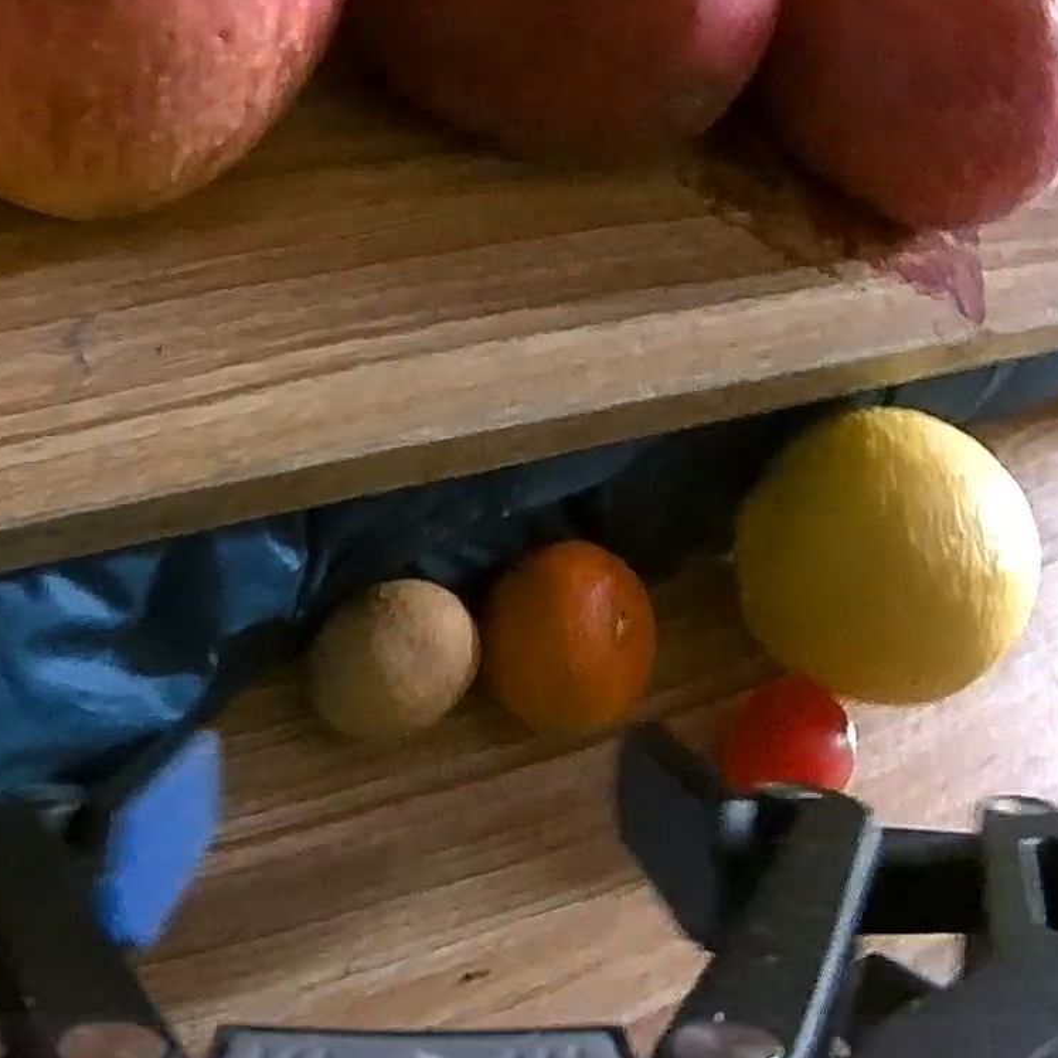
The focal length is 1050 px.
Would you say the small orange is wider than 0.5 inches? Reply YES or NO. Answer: YES
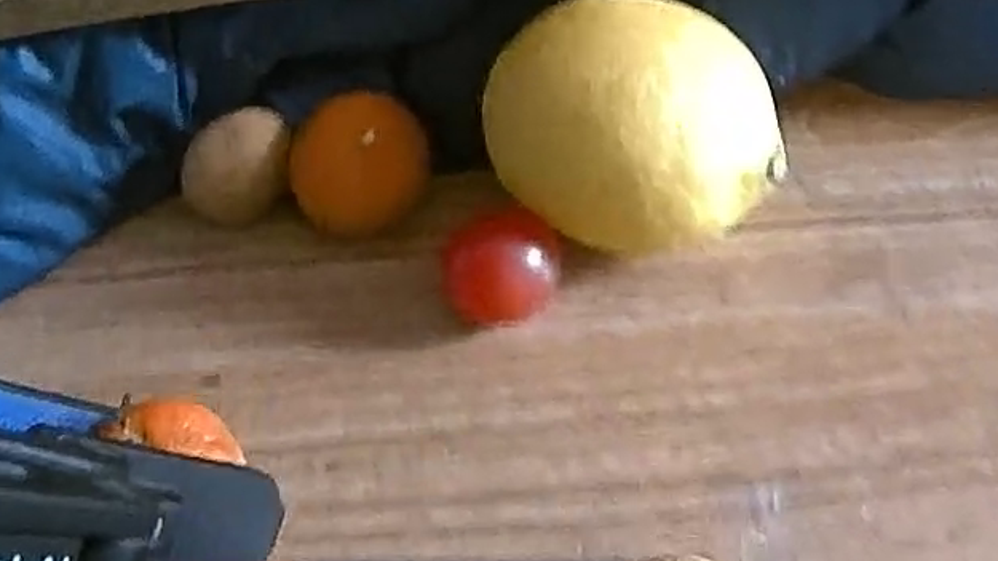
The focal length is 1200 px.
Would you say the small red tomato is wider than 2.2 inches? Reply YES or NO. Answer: NO
